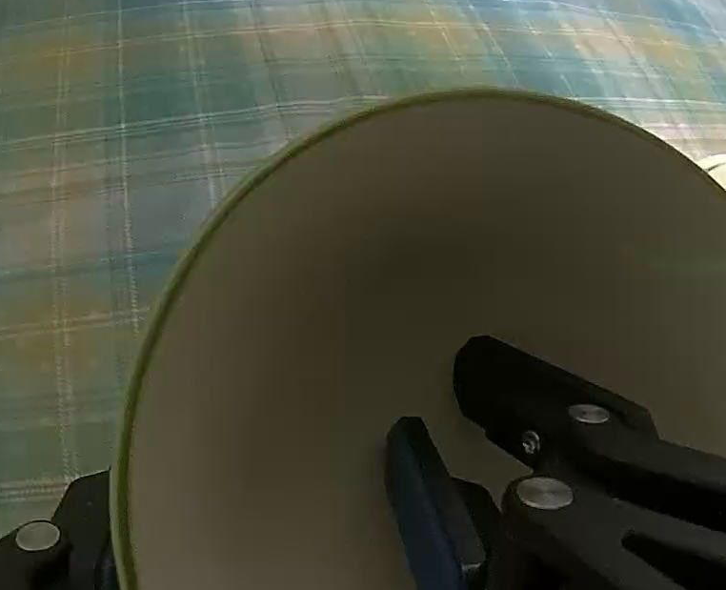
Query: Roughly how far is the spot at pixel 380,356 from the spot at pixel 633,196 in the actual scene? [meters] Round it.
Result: about 0.06 meters
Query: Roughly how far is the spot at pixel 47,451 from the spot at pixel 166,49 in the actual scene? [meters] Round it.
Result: about 0.17 meters
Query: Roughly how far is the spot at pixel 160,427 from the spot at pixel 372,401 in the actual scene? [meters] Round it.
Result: about 0.05 meters
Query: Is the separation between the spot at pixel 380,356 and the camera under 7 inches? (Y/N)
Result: Y
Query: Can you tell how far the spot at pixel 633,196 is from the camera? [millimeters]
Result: about 107 millimeters
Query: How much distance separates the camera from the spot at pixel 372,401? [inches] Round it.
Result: about 5 inches
